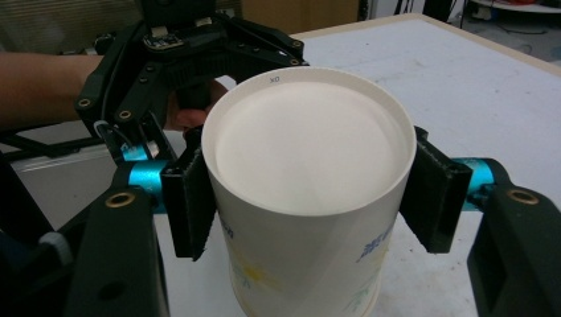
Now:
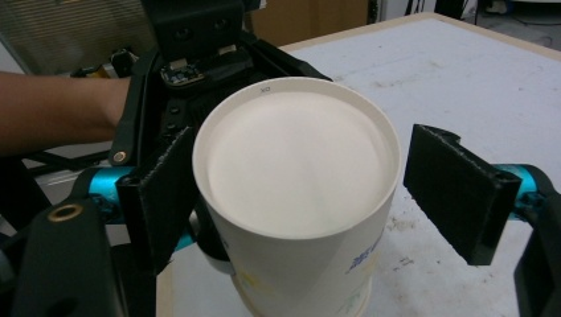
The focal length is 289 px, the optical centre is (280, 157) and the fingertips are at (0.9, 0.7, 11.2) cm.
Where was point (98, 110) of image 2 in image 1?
[77, 83]
